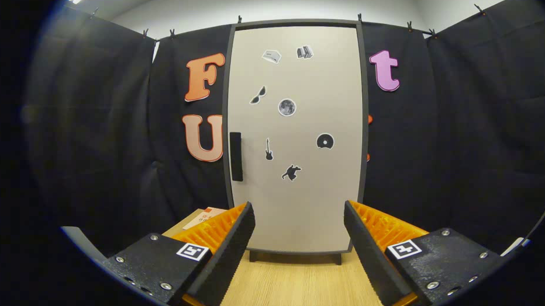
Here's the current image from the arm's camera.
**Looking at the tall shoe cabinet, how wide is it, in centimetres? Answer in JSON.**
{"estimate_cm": 34.6}

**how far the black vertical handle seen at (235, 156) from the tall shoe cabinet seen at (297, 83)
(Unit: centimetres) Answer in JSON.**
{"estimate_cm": 25.4}

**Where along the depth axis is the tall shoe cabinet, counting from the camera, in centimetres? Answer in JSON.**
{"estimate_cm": 44.3}

